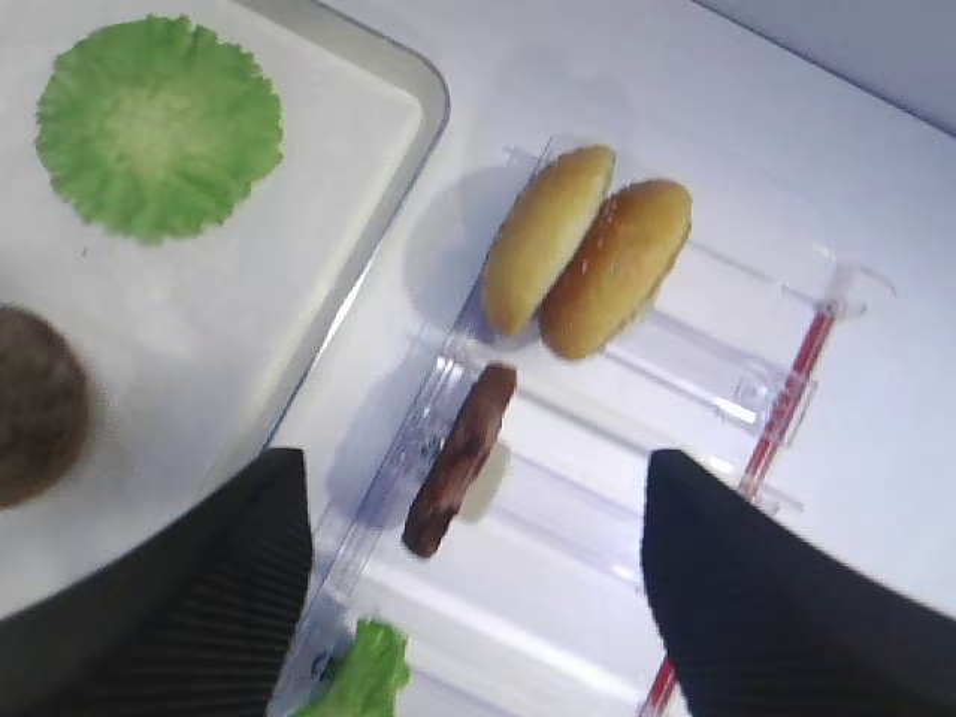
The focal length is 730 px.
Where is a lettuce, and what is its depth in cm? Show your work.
Pixel: (160, 115)
Opposite edges: (73, 207), (235, 44)
Apparent span = sqrt((235 - 73)**2 + (207 - 44)**2) = 230 px
Physical span ~ 11.4 cm
Distance from the camera = focal length * physical span / apparent span = 730 * 11.4 / 230 = 36.2 cm
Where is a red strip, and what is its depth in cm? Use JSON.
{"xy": [787, 402], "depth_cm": 38.3}
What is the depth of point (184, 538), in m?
0.09
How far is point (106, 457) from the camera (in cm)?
34.7
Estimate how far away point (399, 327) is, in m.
0.37
